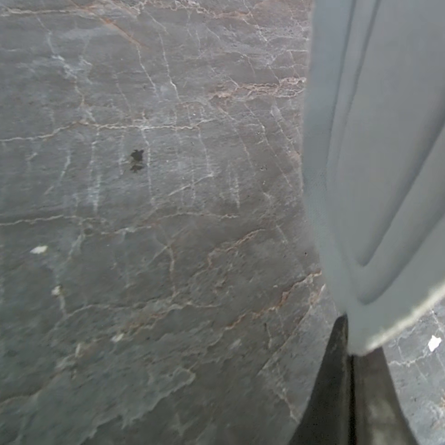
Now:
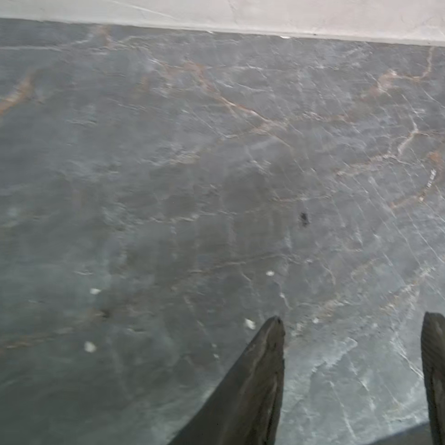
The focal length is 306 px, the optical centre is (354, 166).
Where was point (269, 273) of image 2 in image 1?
[37, 249]
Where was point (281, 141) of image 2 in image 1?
[123, 34]
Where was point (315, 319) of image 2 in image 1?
[118, 335]
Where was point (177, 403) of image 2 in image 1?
out of view
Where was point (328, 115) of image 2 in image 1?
[218, 9]
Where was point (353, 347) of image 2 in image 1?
[185, 385]
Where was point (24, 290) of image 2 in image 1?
out of view
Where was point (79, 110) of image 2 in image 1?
out of view
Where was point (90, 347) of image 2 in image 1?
out of view
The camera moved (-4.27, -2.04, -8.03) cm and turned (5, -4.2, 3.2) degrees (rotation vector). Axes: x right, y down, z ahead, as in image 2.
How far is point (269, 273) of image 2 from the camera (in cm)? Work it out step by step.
In image 1: (37, 249)
Lens distortion: small, but non-square pixels can throw off triangulation
Depth by eye ≈ 18.3 cm
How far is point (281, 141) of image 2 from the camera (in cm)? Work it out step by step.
In image 1: (123, 34)
Lens distortion: small, but non-square pixels can throw off triangulation
Depth by eye ≈ 23.1 cm
